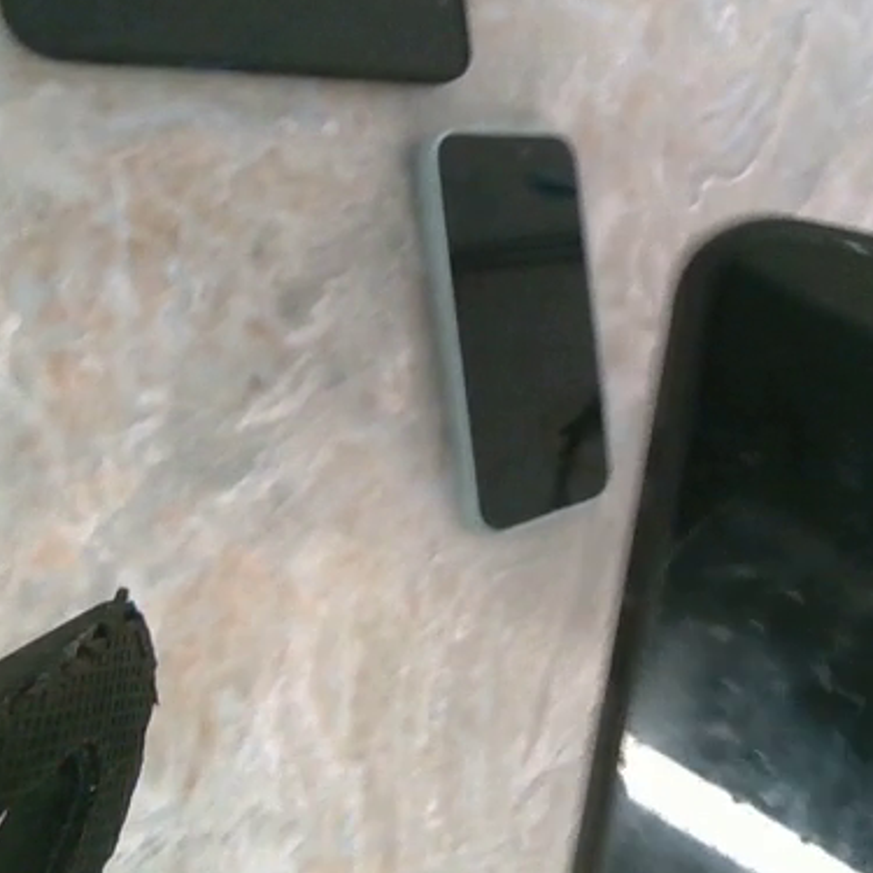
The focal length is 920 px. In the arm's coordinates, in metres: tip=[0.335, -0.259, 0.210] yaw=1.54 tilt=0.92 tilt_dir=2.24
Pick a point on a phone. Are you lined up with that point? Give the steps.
Phone: at (857, 566)
Going straight down, the gripper lands at: (37, 495)
Offset right in the picture ~ 0.058 m
Offset up in the picture ~ 0.001 m
Picture right, in the arm's axes = (cos(yaw), sin(yaw)) = (cos(1.54), sin(1.54)) = (0.031, 1.000)
Picture up, in the arm's axes = (-sin(yaw), cos(yaw)) = (-1.000, 0.031)
Move = offset right * picture right + offset up * picture up = 0.058 * (0.031, 1.000) + 0.001 * (-1.000, 0.031) = (0.001, 0.058) m
New position = tip + move = (0.335, -0.259) + (0.001, 0.058) = (0.336, -0.201) m
Distance to move = sqrt(0.001**2 + 0.058**2) = 0.058 m
Lined up (within 0.02 m)? 0.058 >= 0.02, so no
